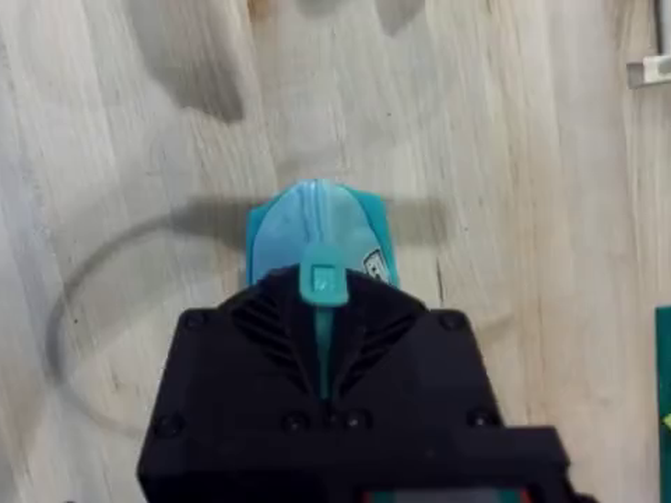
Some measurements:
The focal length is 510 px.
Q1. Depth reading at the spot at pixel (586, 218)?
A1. Maybe 34.1 cm.

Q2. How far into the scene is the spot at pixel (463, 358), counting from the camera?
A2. Approximately 15.3 cm.

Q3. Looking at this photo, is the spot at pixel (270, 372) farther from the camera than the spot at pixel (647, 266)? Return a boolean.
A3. False

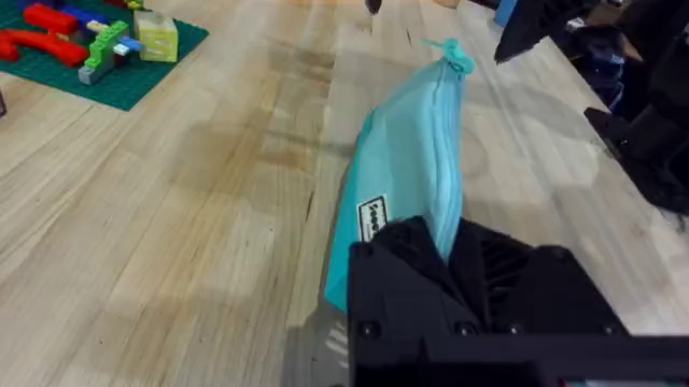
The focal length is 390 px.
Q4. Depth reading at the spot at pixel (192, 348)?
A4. Maybe 19.1 cm.

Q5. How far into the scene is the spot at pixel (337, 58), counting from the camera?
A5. Approximately 46.3 cm.

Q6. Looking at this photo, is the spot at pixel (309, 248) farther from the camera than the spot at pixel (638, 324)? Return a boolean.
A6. False

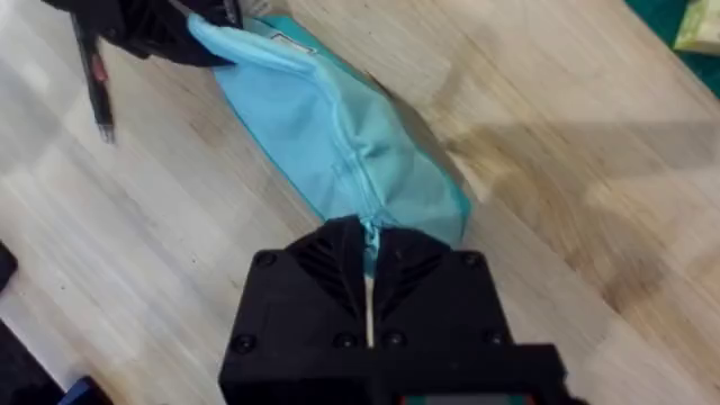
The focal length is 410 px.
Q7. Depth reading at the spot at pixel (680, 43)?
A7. Maybe 24.8 cm.

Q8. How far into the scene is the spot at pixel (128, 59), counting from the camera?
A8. Approximately 35.7 cm.

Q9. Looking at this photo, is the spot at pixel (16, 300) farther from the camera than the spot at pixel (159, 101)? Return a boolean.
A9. True

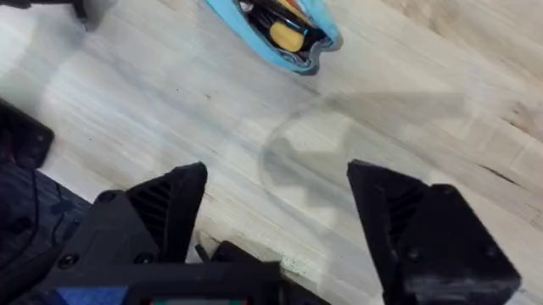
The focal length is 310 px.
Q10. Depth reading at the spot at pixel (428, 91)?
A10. Maybe 38.3 cm.

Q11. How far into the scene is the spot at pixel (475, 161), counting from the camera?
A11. Approximately 39.0 cm.

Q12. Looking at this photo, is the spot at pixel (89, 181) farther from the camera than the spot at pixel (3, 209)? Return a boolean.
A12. False

